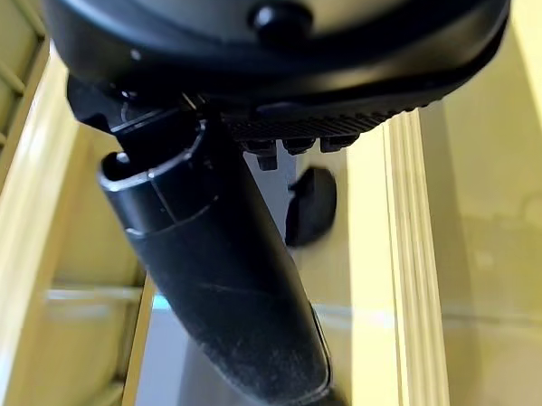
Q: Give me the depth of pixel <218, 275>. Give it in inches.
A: 2.4 inches
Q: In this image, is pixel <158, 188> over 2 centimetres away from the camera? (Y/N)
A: Y
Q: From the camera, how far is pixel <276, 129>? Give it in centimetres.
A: 7.2 centimetres
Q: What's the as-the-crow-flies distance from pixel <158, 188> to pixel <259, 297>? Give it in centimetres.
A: 3.5 centimetres
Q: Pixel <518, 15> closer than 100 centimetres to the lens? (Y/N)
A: Y
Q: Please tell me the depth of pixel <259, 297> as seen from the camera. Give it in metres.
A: 0.066 metres
